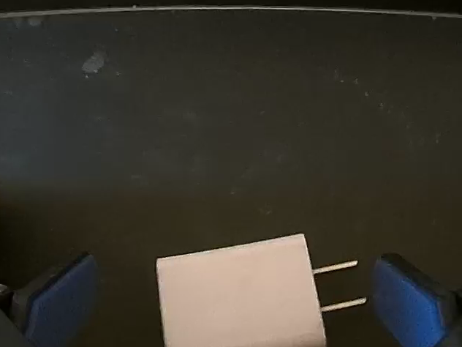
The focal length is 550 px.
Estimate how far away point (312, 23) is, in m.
0.21
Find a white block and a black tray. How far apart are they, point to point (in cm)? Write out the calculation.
White block: pixel (244, 305), depth: about 14.2 cm
Black tray: pixel (142, 104), depth: about 20.5 cm
Difference in the image plane: about 6.8 cm
Depth difference = 20.5 - 14.2 = 6.3 cm
Straight-line distance = sqrt(difference in the image plane^2 + depth difference^2) = sqrt(6.8^2 + 6.3^2) = 9.3 cm
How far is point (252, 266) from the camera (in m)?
0.15
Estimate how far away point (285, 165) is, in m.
0.18
